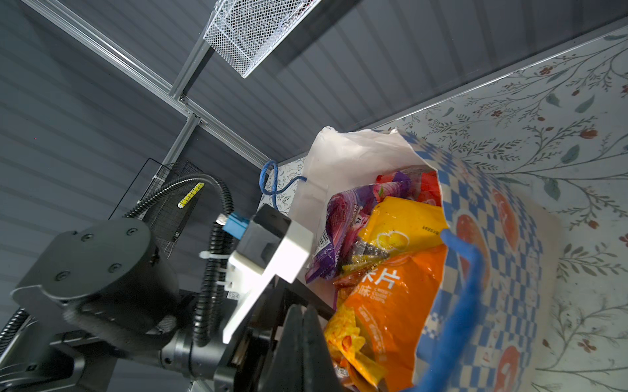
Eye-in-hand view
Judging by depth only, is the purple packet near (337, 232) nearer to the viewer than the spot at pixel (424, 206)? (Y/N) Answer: N
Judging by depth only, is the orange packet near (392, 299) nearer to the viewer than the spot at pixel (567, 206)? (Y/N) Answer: Y
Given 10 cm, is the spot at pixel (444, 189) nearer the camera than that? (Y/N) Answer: N
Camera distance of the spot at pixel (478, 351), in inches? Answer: Depth: 6.4 in.
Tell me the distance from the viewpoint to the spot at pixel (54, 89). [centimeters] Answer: It's 57.2 cm away.
